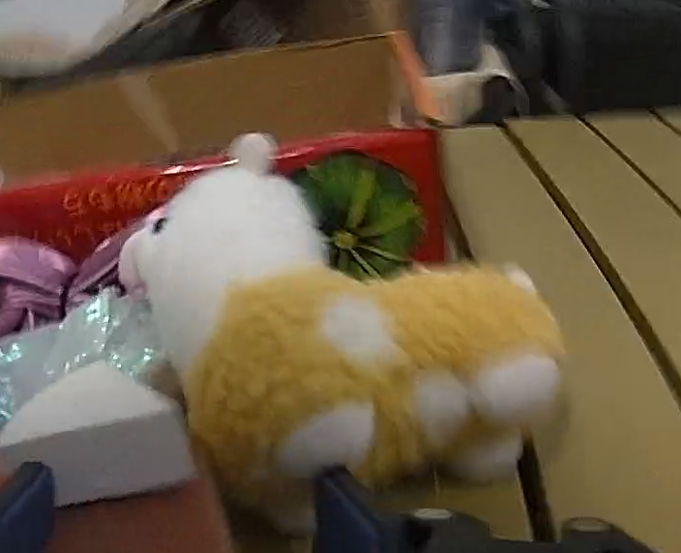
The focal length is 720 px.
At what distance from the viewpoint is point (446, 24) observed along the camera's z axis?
595mm

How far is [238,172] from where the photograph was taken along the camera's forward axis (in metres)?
0.225

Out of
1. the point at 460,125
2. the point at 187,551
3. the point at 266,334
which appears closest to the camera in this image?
the point at 187,551

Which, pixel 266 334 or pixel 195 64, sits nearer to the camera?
pixel 266 334

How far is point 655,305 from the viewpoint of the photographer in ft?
0.857

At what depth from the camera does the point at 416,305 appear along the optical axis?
7.30 inches

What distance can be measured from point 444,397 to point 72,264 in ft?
0.525

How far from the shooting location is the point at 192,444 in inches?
6.35

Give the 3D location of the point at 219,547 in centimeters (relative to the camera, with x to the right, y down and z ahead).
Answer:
(-2.4, 5.8, 14.4)

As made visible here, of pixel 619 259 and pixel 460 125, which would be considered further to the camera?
pixel 460 125

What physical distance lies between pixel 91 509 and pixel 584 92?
45.0 centimetres

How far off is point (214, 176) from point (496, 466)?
0.122 m

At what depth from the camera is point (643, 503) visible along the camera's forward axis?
0.583 ft

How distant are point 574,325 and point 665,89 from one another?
1.654 ft

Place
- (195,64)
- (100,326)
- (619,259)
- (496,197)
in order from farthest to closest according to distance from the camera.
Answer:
1. (195,64)
2. (496,197)
3. (619,259)
4. (100,326)

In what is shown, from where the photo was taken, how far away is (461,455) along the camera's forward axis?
186 mm

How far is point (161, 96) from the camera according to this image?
0.475m

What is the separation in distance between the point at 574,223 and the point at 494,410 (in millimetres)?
194

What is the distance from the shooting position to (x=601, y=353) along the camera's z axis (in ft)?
0.786

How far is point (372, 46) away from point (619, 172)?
0.179m

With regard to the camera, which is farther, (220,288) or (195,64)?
(195,64)

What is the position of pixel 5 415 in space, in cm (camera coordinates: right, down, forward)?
(-9.3, 3.9, 18.4)

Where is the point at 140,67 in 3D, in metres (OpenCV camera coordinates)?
(-0.145, -0.159, 0.509)
